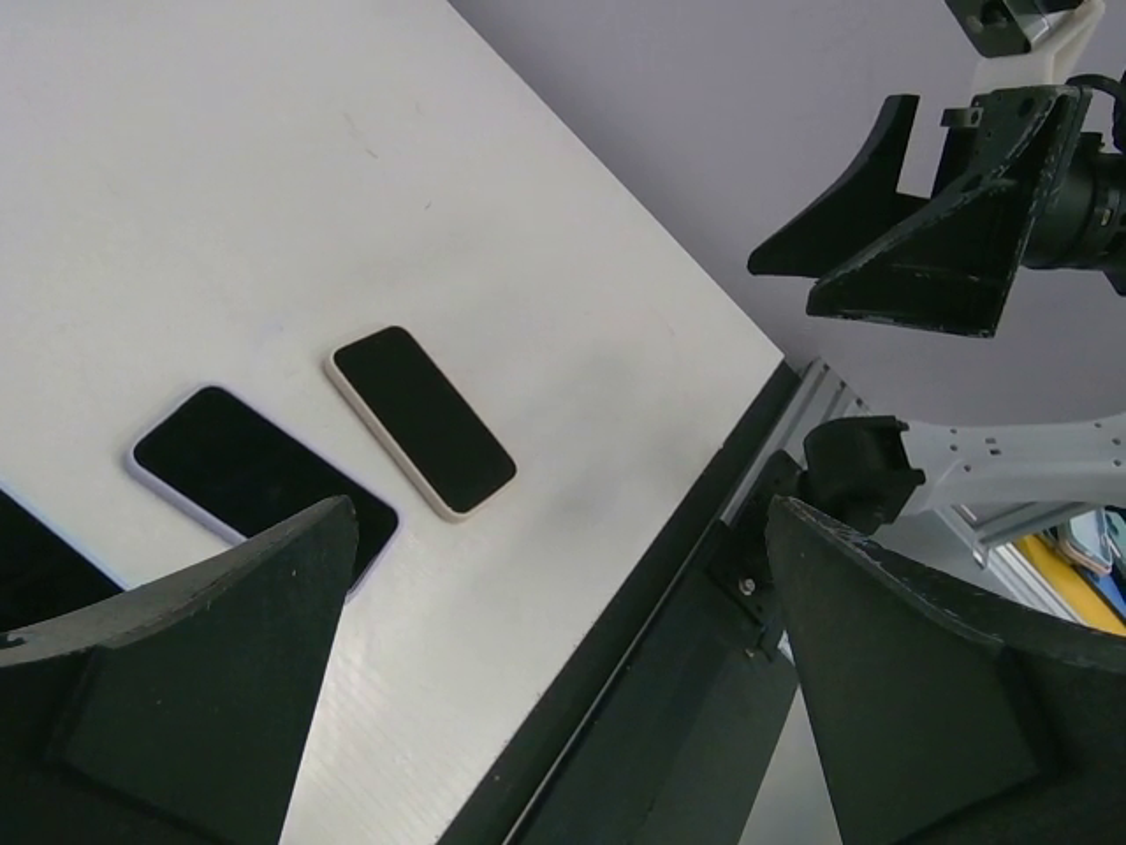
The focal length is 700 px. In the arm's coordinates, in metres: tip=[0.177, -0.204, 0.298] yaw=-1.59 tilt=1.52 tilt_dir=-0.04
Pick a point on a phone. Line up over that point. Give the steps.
Phone: at (389, 379)
Where the gripper would land: (255, 764)
Gap right in the picture ≈ 0.024 m
Gap up in the picture ≈ 0.251 m
Picture right, in the arm's axes = (cos(yaw), sin(yaw)) = (cos(-1.59), sin(-1.59)) = (-0.019, -1.000)
Picture up, in the arm's axes = (-sin(yaw), cos(yaw)) = (1.000, -0.019)
Move = gap right × picture right + gap up × picture up = 0.024 × (-0.019, -1.000) + 0.251 × (1.000, -0.019) = (0.251, -0.029) m
Target = tip + move = (0.177, -0.204) + (0.251, -0.029) = (0.428, -0.233) m
Length of the move = √(0.251² + (-0.029)²) = 0.253 m
Lined up already (within 0.02 m)? 0.253 ≥ 0.02, so no
